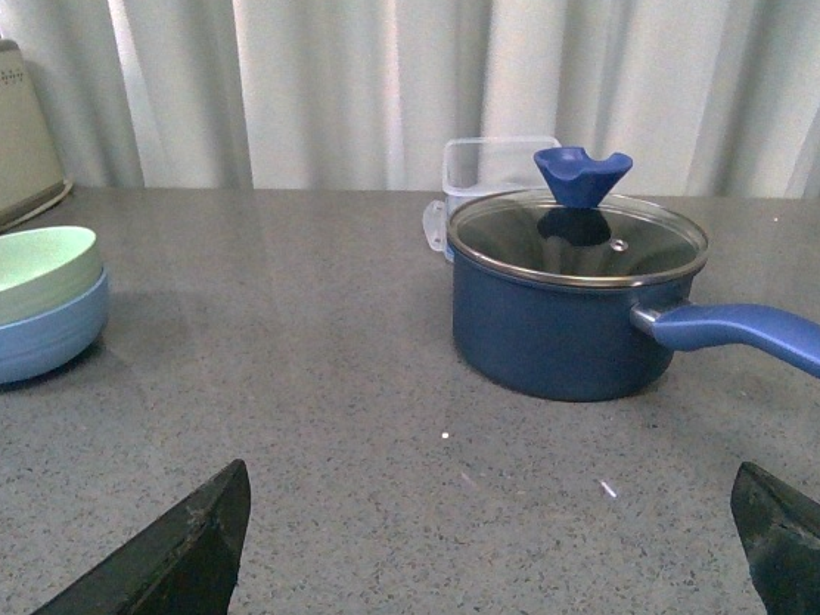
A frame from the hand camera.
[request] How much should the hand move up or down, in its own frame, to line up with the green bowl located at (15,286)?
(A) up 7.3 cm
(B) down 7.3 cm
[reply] (B) down 7.3 cm
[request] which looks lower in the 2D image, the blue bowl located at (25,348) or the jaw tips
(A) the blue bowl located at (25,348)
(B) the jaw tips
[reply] (B) the jaw tips
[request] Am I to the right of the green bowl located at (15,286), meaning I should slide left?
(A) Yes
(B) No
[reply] (A) Yes
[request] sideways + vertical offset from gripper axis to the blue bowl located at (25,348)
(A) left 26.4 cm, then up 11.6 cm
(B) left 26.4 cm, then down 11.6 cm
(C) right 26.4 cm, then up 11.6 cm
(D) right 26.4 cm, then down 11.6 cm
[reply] (B) left 26.4 cm, then down 11.6 cm
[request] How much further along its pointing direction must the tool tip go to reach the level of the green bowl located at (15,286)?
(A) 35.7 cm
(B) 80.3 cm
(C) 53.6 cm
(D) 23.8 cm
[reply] (D) 23.8 cm
